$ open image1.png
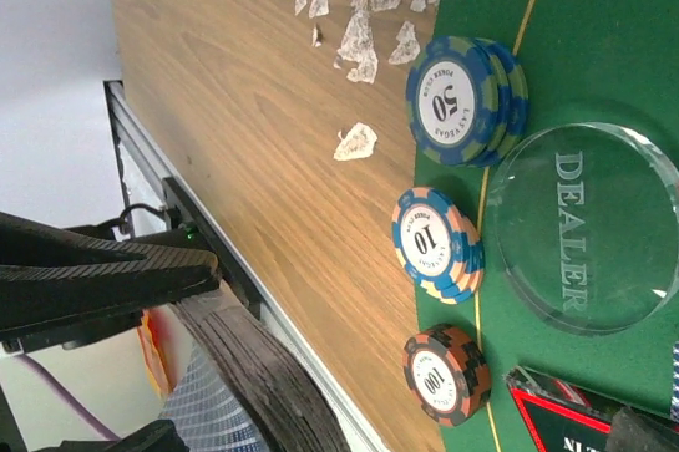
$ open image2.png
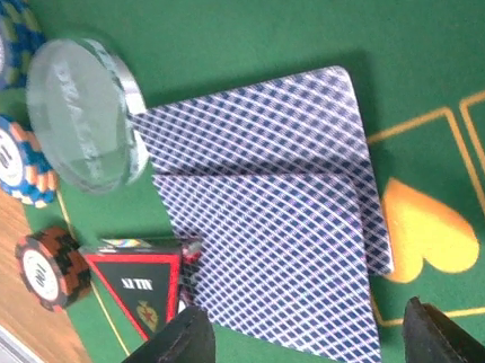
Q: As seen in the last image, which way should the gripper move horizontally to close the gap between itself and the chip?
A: Left.
